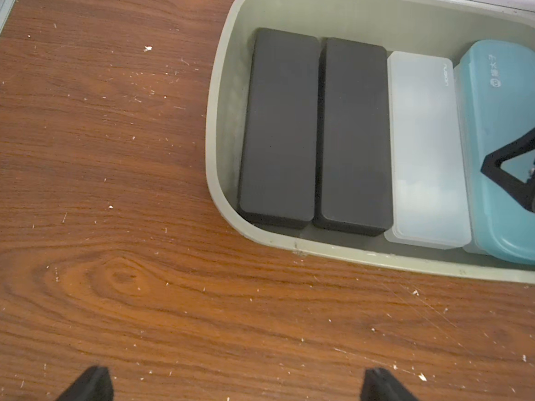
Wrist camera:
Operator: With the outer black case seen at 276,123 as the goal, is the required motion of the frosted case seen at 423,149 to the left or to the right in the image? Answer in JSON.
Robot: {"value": "left"}
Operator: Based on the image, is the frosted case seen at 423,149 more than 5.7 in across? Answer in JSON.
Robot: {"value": false}
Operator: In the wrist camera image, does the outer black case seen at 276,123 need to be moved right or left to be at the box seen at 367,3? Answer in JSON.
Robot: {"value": "right"}
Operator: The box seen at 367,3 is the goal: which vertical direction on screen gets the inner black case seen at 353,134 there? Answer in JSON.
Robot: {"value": "up"}
